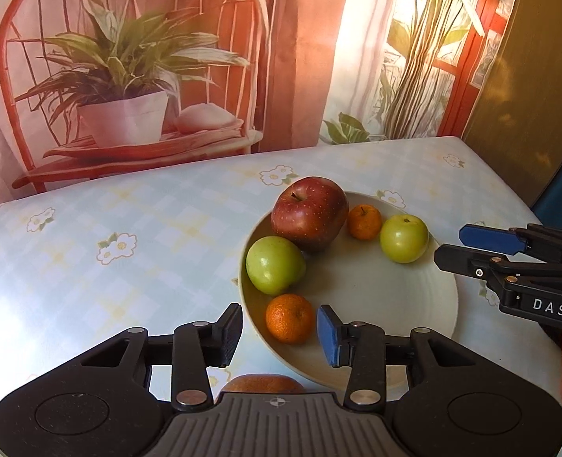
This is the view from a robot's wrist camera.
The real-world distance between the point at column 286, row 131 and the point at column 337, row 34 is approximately 19.4 centimeters.
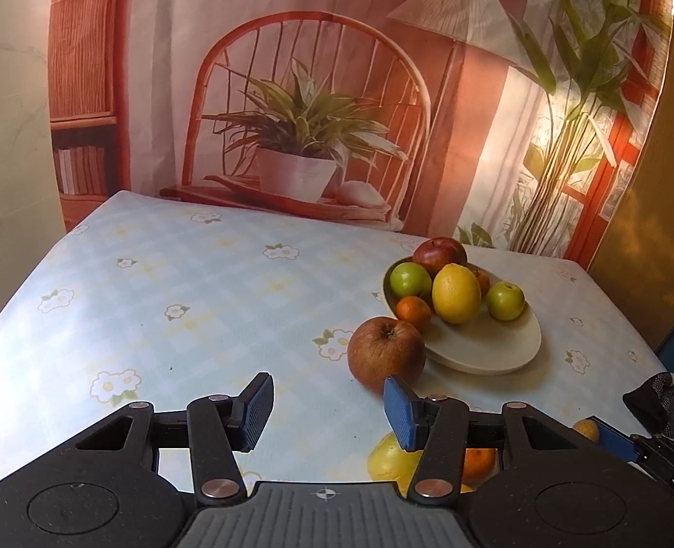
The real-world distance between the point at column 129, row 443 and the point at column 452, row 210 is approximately 68.4 centimeters.
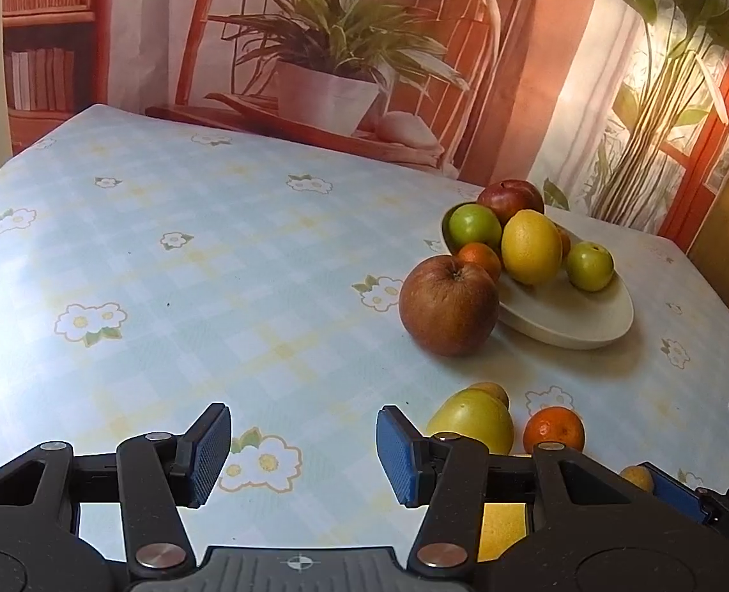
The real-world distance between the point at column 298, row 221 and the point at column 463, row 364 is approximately 18.3 centimeters.
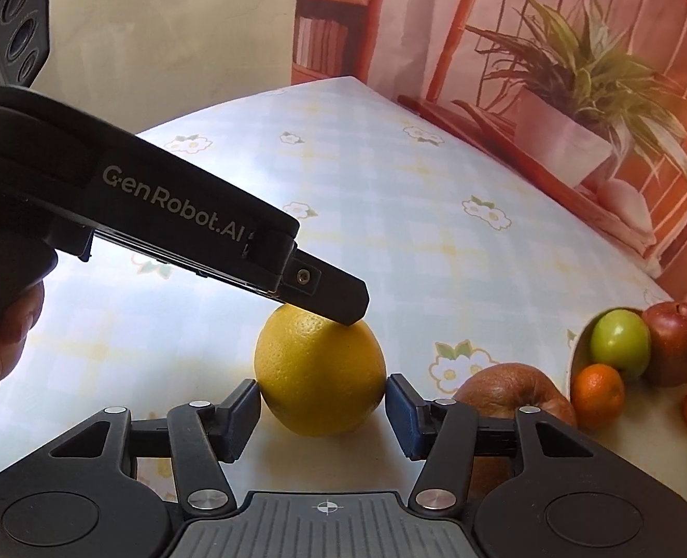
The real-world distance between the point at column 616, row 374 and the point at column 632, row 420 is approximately 5.3 centimeters.
